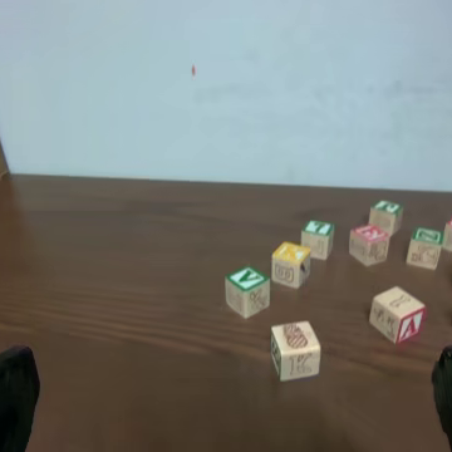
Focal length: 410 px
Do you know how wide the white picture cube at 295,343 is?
About 0.036 m
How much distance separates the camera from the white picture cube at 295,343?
About 0.298 m
